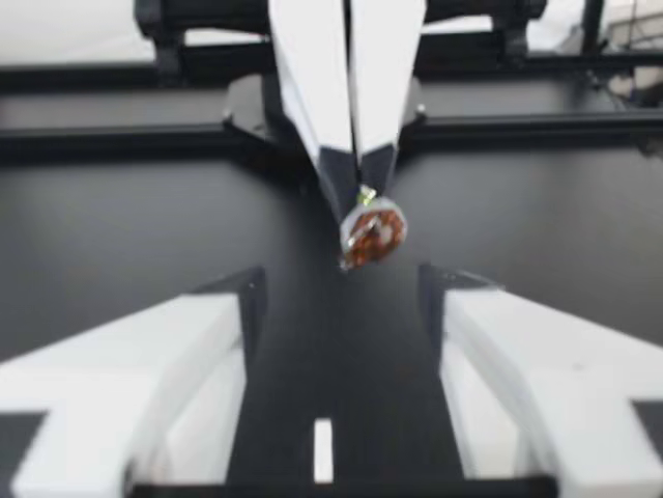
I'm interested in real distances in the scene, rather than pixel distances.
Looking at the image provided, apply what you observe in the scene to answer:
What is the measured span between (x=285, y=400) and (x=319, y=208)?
199 mm

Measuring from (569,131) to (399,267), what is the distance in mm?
263

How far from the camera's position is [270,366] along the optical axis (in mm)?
415

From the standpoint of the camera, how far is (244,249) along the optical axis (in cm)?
50.8

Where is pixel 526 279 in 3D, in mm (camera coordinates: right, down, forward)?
(125, 25, 474)

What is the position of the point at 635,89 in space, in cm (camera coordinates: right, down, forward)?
(31.3, -17.2, 72.8)

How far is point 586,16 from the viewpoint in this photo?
0.75m

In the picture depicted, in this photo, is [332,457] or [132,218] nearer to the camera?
[332,457]

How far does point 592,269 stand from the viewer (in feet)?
1.58

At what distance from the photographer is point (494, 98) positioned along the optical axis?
706 mm

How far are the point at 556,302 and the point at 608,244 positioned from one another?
0.08 metres

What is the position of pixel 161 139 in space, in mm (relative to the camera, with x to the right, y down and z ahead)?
(-182, -101, 631)

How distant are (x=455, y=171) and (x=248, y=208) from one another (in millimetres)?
186

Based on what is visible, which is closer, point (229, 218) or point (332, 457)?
point (332, 457)

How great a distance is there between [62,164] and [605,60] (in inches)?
23.50

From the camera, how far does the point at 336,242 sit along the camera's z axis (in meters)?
0.51

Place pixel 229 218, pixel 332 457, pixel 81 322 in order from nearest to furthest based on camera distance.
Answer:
pixel 332 457 < pixel 81 322 < pixel 229 218

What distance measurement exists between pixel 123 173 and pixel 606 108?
0.49 m

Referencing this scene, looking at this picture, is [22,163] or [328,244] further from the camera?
[22,163]

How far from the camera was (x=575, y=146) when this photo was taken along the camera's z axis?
2.037ft

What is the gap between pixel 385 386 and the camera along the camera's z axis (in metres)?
0.40

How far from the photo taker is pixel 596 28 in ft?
2.46

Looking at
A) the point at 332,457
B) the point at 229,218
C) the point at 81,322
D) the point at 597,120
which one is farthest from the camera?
the point at 597,120
